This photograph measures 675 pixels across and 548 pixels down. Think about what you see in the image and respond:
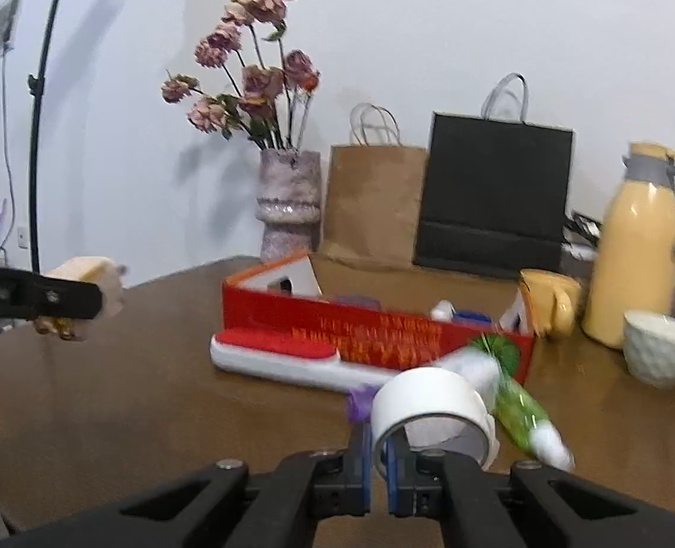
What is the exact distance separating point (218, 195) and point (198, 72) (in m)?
0.338

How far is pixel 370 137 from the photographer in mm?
884

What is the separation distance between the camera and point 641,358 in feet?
1.403

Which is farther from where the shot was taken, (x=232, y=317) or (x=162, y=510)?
(x=232, y=317)

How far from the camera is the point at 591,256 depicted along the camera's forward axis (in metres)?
0.651

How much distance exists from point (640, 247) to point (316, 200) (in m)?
0.603

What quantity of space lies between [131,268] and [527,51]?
1172mm

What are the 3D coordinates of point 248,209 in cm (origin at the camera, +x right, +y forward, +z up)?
(-21.3, 102.9, 15.5)

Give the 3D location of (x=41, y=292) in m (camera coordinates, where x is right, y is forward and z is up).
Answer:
(-0.115, 0.143, -0.003)

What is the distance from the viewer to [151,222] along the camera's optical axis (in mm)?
1159

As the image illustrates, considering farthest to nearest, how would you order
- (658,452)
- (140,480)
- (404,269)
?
1. (404,269)
2. (658,452)
3. (140,480)

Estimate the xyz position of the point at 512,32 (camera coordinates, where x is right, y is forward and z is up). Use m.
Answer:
(0.329, 0.732, 0.492)

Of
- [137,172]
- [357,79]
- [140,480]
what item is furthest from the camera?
[137,172]

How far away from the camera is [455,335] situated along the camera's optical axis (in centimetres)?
39.1

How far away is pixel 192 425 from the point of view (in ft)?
1.056

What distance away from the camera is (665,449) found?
0.949 feet

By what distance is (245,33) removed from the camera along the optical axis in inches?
37.39

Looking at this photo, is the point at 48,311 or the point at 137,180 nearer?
the point at 48,311

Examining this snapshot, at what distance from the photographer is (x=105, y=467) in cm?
25.6

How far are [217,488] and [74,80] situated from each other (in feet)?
5.311

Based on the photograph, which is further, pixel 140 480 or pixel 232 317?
pixel 232 317

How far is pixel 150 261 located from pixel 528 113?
1.029m

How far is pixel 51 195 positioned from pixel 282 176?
3.500 ft
